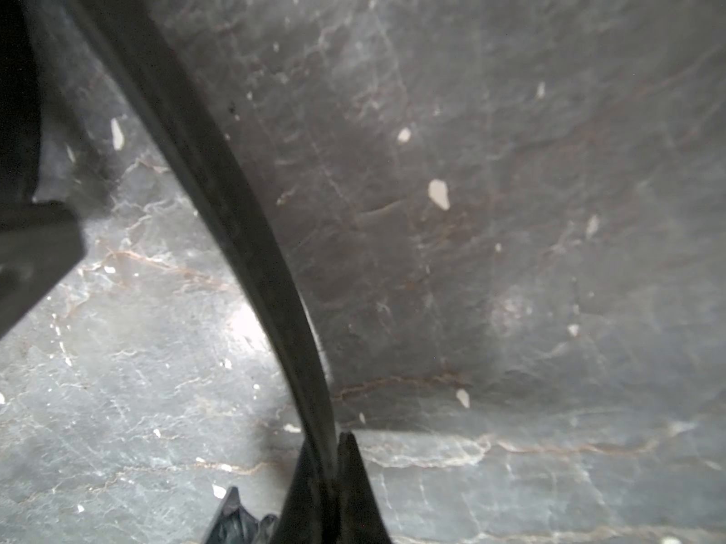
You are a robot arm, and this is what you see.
Question: Depth of the spot at pixel (93, 45) from the viewer? Answer in centimeters.
Answer: 6.9 cm

Question: Quick one: depth of the spot at pixel (617, 272)? Answer in centimeters.
Answer: 7.5 cm

Question: Say which is more distant from the camera: the spot at pixel (289, 468) or the spot at pixel (369, 310).
Answer: the spot at pixel (289, 468)

Question: Depth reading at the spot at pixel (499, 394)? Answer in centimeters.
Answer: 9.1 cm

Question: distance camera the spot at pixel (148, 211)
Answer in centimeters.
Answer: 8.4 cm

Question: Estimate depth: the spot at pixel (448, 413). Answer in centimeters.
Answer: 9.6 cm

Question: Estimate the true distance between the spot at pixel (93, 45) and the spot at pixel (289, 468). Answer in centimeters.
Answer: 13.6 cm

